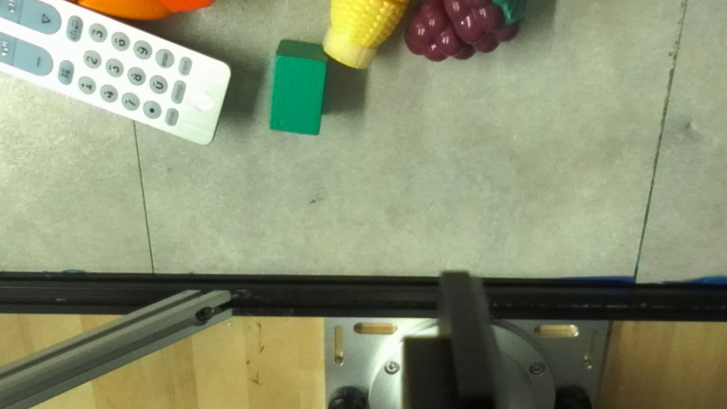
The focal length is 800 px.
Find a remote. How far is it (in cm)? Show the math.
Pixel: (13, 28)
Edge pixels: (64, 93), (95, 12)
Size in the image = √((95 − 64)² + (93 − 12)²) = 87 px
Physical size ≈ 4.7 cm
Depth = focal length × physical size ÷ size in the image = 800 × 4.7 ÷ 87 = 43.2 cm
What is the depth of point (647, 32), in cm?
43.9
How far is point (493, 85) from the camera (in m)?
0.453
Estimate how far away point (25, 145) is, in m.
0.470
